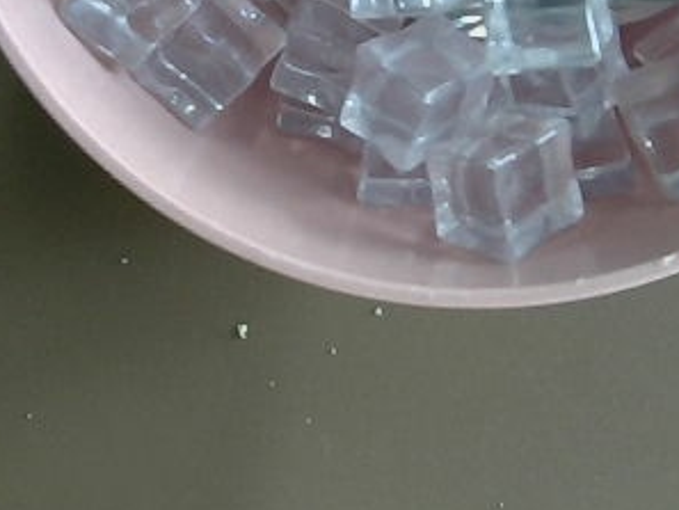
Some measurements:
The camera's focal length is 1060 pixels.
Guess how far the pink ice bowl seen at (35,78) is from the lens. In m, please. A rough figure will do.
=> 0.19 m.
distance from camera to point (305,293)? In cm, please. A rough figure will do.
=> 29 cm.
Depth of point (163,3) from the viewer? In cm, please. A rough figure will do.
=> 21 cm.
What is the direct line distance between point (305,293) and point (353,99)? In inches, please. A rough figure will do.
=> 4 in.
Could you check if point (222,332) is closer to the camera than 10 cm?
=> No.
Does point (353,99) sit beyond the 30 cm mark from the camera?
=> No.
